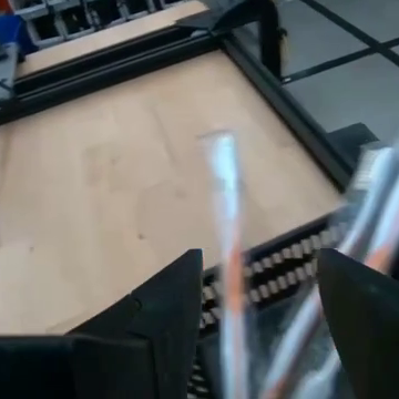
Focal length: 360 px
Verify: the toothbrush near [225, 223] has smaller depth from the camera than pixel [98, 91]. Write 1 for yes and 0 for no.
1
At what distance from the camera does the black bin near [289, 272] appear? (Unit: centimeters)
23
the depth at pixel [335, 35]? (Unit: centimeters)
208
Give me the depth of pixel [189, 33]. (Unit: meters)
0.51
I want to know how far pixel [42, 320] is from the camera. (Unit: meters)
0.28
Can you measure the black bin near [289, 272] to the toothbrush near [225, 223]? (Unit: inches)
2
